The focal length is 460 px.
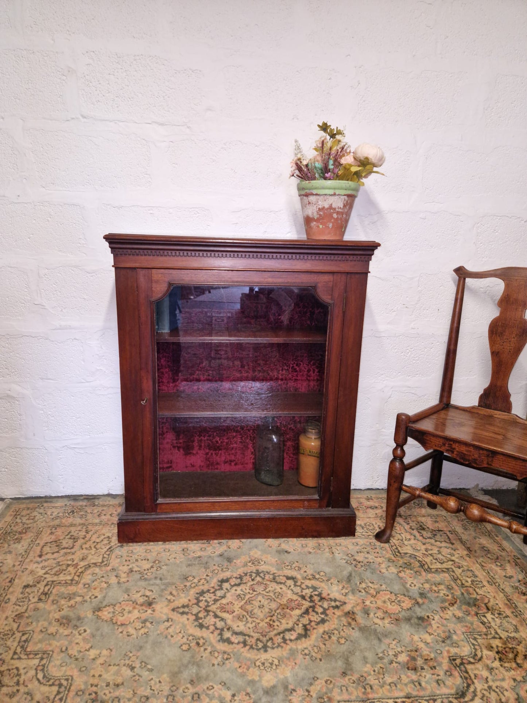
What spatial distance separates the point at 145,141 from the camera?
186 cm

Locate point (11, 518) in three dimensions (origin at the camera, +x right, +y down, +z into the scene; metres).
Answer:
(-1.07, 0.71, 1.95)

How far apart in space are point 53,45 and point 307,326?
146cm

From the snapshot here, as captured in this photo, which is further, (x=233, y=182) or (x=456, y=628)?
(x=233, y=182)

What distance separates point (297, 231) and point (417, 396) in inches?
38.3

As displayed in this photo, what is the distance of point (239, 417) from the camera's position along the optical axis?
182cm

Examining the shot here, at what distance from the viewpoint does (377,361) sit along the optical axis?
2.14 meters

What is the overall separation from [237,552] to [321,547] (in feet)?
1.10

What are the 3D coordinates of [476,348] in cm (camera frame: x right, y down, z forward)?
(101, -1, 218)

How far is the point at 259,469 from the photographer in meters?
1.91

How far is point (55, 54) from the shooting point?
5.81 ft

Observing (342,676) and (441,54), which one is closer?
(342,676)

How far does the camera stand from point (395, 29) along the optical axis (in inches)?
73.6

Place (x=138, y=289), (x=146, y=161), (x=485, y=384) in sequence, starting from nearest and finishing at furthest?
(x=138, y=289), (x=146, y=161), (x=485, y=384)

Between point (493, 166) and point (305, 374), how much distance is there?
1.27m

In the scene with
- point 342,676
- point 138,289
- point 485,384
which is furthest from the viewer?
point 485,384

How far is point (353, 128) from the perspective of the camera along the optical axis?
1.93m

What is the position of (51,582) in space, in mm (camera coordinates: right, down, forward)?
(-740, 805, 1594)

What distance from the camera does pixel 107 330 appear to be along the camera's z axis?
78.4 inches

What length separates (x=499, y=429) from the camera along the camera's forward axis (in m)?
1.79

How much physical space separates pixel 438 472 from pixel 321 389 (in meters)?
0.81

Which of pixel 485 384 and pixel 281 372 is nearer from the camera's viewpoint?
pixel 281 372

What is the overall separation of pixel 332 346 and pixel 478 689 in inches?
43.4
